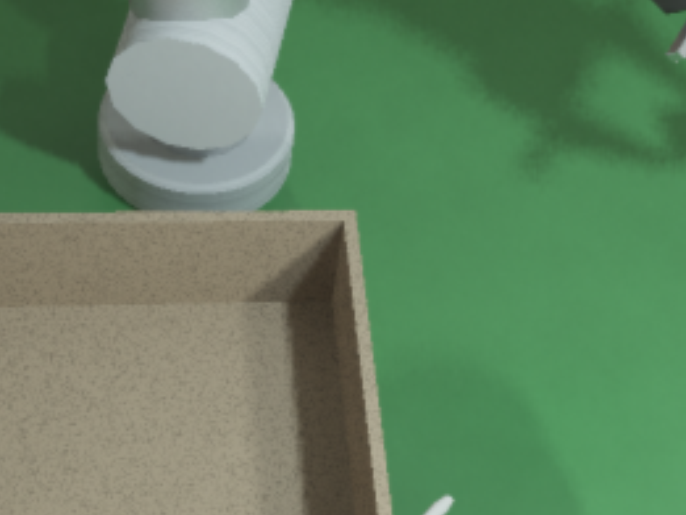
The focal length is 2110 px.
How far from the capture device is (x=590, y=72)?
4.418ft

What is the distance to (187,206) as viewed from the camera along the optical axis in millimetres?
1221

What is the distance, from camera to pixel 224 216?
114.6 centimetres

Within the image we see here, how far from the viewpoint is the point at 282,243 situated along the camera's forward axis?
3.817 ft

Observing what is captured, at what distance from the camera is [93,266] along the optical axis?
3.823 feet
